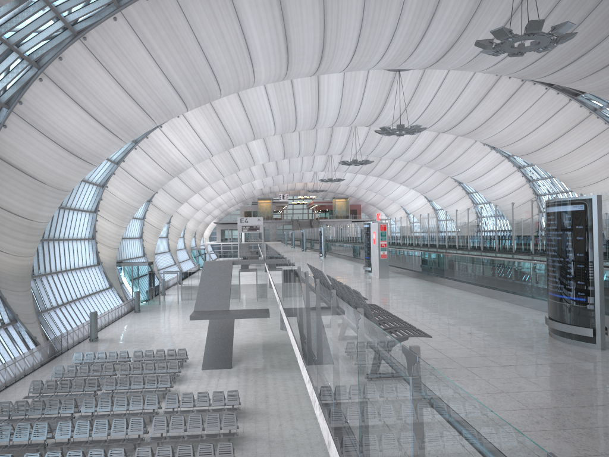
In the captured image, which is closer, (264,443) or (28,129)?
(264,443)

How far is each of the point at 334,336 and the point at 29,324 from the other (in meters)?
29.5

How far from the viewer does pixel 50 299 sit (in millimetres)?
33622

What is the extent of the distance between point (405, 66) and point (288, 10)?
1120 cm

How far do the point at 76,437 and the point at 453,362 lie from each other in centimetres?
1405

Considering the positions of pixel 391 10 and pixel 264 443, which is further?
pixel 391 10

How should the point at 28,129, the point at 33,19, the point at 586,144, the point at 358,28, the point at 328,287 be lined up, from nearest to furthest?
the point at 328,287, the point at 33,19, the point at 28,129, the point at 358,28, the point at 586,144

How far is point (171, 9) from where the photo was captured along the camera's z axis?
23.3 meters

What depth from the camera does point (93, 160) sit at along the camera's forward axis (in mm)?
29204

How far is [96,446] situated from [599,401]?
1581 centimetres

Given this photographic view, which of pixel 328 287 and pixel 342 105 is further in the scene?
pixel 342 105

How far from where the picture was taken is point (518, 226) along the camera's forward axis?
1361cm

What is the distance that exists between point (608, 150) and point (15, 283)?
4727 centimetres

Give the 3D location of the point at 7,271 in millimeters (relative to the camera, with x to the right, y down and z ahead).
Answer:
(-15565, 2259, 27635)

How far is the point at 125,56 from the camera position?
960 inches

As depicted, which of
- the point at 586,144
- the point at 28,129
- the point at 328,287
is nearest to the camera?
the point at 328,287

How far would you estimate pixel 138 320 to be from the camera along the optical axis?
41293mm

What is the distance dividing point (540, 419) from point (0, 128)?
25862 millimetres

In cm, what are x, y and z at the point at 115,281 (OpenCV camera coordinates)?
(-1691, 471, 4722)

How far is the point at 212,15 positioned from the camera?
24.2 metres

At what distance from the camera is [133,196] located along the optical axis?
45.5m

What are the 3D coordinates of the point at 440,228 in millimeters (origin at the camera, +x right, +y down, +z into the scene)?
(4987, 11, 19271)

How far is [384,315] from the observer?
649cm
